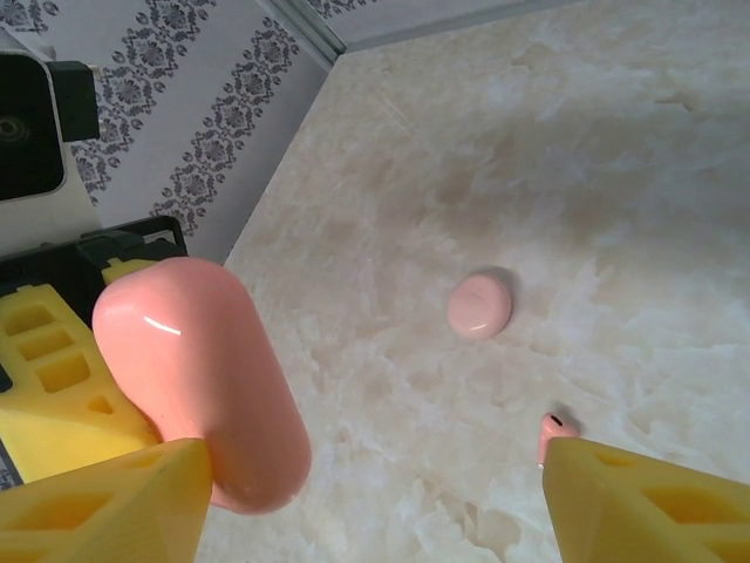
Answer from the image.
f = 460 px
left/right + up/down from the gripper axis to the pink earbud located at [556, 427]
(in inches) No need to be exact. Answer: right: 4 in / down: 5 in
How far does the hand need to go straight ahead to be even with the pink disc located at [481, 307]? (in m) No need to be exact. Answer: roughly 0.22 m
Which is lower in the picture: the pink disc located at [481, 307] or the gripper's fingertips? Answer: the gripper's fingertips
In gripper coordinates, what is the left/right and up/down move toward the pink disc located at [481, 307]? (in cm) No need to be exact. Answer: right: 8 cm / down: 8 cm
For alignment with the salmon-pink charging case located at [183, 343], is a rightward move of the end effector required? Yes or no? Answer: no
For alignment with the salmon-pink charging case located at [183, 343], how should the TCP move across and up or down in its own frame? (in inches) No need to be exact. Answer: left: 1 in / up: 1 in
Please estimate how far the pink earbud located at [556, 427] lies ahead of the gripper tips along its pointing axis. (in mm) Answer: roughly 136 mm
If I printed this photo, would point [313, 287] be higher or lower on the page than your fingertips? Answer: higher
